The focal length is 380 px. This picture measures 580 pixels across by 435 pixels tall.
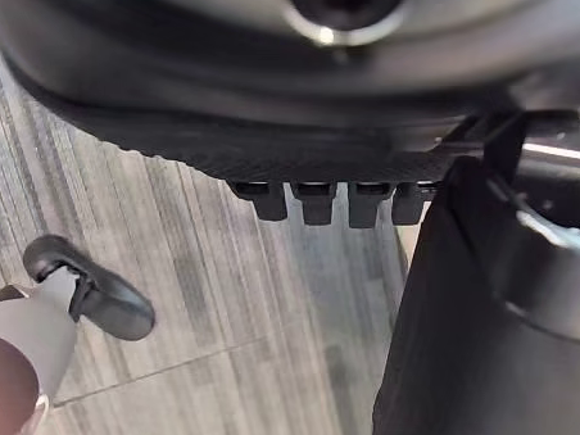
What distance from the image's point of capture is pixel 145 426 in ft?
2.19

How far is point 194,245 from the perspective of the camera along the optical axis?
633 millimetres

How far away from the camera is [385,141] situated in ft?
0.20

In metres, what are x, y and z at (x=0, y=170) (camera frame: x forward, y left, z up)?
(0.585, 0.393, 0.062)

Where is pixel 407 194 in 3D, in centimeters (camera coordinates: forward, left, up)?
(11.6, -3.6, 0.7)

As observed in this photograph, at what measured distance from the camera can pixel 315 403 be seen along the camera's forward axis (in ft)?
2.39

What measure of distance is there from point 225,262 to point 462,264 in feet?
2.01

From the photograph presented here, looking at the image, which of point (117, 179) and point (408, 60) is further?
point (117, 179)

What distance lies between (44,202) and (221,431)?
1.574ft

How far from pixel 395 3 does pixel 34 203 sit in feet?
2.18

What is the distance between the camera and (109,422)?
2.145ft

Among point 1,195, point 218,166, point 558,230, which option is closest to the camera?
point 558,230

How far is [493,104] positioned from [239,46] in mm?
33

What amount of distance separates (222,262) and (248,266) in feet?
0.14

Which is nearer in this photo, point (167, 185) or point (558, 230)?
point (558, 230)

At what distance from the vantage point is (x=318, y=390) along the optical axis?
724mm

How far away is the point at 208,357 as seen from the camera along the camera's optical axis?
66.9 centimetres

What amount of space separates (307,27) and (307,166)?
0.118ft

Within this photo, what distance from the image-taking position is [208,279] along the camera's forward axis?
2.118ft

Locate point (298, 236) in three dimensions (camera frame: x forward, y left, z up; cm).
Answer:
(66.2, -1.5, -3.4)

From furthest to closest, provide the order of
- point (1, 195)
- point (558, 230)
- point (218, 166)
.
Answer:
point (1, 195)
point (218, 166)
point (558, 230)

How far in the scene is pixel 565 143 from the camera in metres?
0.05

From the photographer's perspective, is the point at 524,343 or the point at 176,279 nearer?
the point at 524,343
